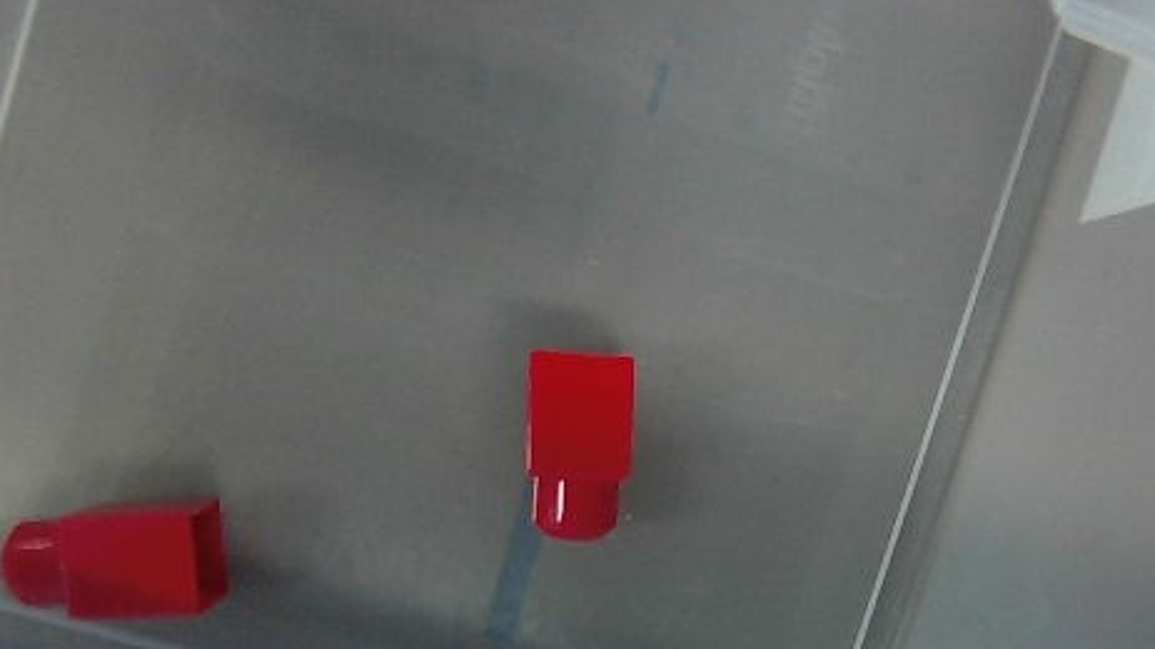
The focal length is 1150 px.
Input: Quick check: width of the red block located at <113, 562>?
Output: About 1.2 inches
